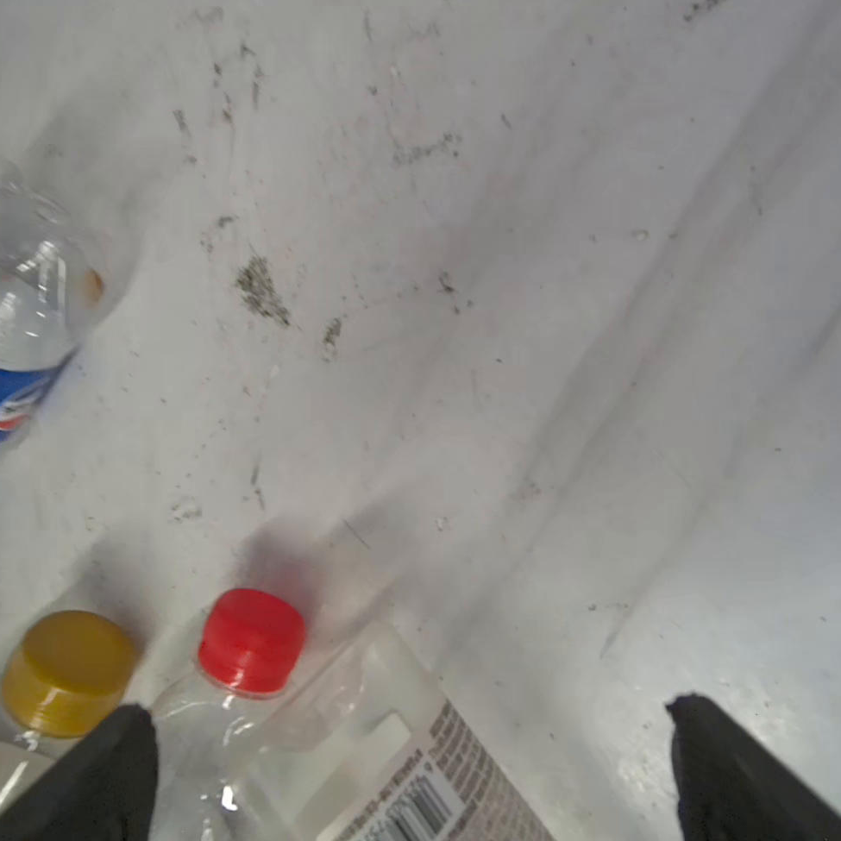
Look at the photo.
### How far do I need to slide sideways to line up with the red cap?
(A) right by 5 centimeters (B) left by 5 centimeters
(B)

### How far must I push the gripper forward so the fingertips line up with the red cap?
(A) 4 centimeters (B) 7 centimeters
(B)

